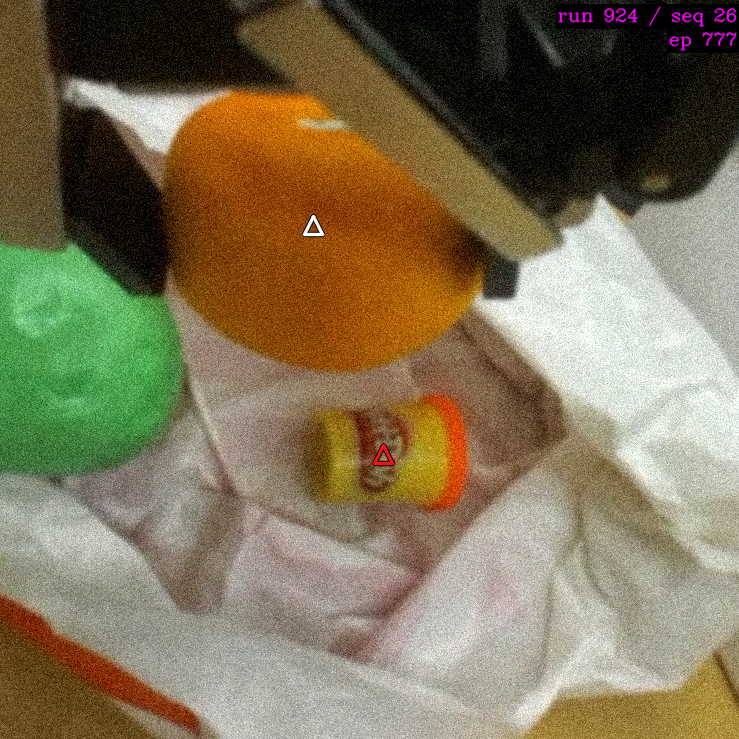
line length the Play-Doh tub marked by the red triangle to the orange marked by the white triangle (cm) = 17
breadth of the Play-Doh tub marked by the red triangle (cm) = 4
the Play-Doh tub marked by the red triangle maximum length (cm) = 6
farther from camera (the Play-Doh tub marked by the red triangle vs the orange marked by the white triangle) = Play-Doh tub
